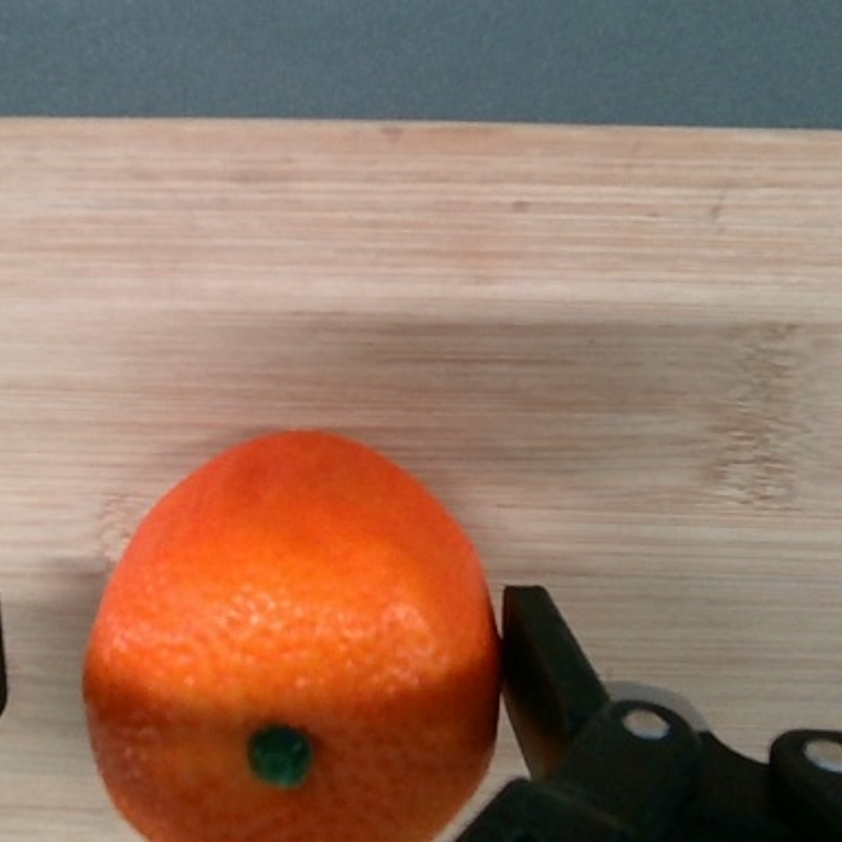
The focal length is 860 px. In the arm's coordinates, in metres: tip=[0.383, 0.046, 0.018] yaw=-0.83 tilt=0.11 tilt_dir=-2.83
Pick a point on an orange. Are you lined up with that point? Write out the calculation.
Orange: pixel (290, 677)
Spot straight below the gripper: (255, 644)
Offset right in the picture ≈ 0.010 m
Offset up in the picture ≈ 0.022 m (measured parallel to the ground, though from here the point appears below the landing spot)
Picture right, in the arm's axes = (cos(yaw), sin(yaw)) = (cos(-0.83), sin(-0.83)) = (0.675, -0.738)
Picture up, in the arm's axes = (-sin(yaw), cos(yaw)) = (0.738, 0.675)
Move = offset right · picture right + offset up · picture up = 0.010 · (0.675, -0.738) + 0.022 · (0.738, 0.675) = (0.023, 0.007) m
Target = tip + move = (0.383, 0.046) + (0.023, 0.007) = (0.406, 0.053) m
Distance to move = √(0.023² + 0.007²) = 0.024 m
Lined up (within 0.02 m)? 0.024 ≥ 0.02, so no
